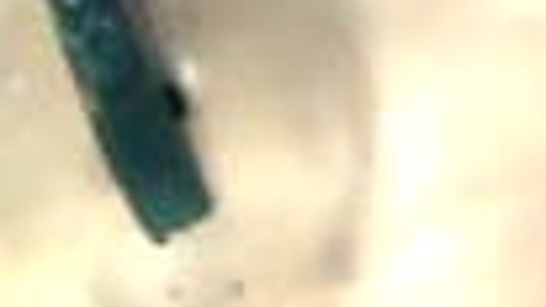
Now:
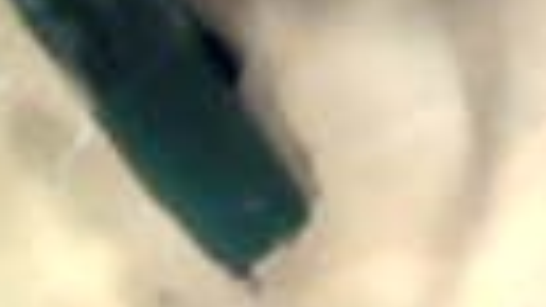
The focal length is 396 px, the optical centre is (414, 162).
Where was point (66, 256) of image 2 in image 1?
[60, 277]
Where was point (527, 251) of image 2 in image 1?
[405, 297]
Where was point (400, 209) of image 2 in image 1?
[313, 260]
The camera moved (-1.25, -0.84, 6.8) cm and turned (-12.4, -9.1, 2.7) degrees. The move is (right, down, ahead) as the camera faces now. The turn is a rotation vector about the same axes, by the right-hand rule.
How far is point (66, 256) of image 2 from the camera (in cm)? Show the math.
In image 1: (60, 277)
Lens distortion: too large to triangulate
Estimated depth ~ 12.3 cm
